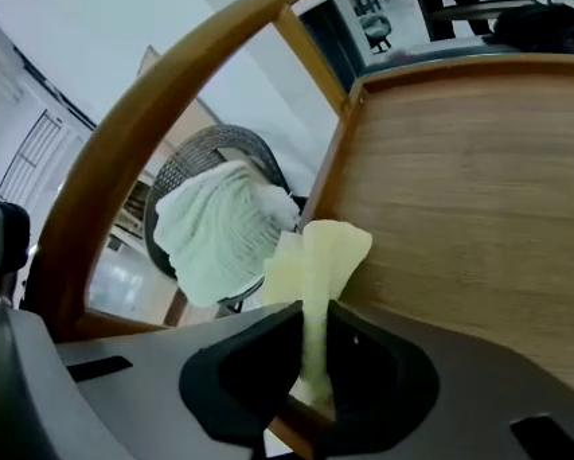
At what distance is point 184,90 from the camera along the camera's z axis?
0.261ft

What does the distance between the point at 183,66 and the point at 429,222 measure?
0.15 m

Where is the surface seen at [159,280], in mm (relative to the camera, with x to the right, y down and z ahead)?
(-912, 372, 1363)

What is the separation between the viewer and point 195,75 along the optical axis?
8.0cm

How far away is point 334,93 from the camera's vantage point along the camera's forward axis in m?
0.16

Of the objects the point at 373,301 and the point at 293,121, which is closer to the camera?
the point at 373,301

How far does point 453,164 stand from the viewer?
0.322 ft

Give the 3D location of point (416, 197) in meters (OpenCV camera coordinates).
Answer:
(0.080, -0.019, 0.110)

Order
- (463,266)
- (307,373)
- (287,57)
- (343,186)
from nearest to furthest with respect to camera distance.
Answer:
(463,266), (307,373), (343,186), (287,57)

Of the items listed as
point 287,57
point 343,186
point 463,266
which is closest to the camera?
point 463,266

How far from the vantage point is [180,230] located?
0.56 metres

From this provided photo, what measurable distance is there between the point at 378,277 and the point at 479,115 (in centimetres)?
13.7

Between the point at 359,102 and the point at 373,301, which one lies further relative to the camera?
the point at 359,102

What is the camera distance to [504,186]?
0.242 feet

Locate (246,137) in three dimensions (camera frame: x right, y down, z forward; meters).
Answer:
(-0.128, -0.276, 0.579)

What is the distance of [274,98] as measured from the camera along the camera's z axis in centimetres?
46.9

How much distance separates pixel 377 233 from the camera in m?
0.12

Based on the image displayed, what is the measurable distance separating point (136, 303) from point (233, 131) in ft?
5.14

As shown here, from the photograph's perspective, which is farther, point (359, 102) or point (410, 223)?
point (359, 102)

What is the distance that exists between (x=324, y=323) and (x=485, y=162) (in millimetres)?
134

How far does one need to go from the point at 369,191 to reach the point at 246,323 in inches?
4.36

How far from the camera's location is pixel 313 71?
0.14 meters

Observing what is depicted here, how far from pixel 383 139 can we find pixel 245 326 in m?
0.16
